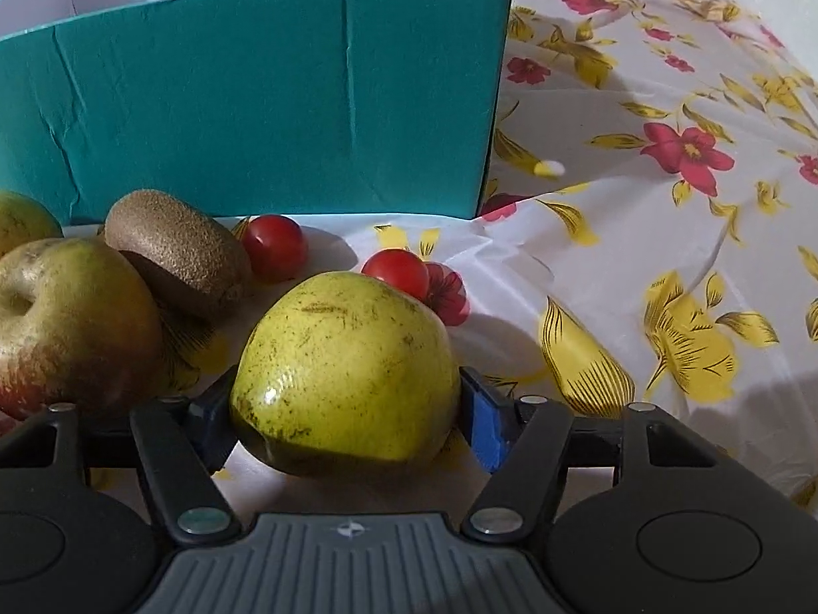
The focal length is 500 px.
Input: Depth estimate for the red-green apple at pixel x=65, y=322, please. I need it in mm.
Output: About 125 mm
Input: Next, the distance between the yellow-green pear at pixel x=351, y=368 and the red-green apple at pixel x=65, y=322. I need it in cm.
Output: About 8.5 cm
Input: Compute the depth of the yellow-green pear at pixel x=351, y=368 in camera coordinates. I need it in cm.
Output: About 10.3 cm
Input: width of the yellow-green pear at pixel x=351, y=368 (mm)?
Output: About 53 mm
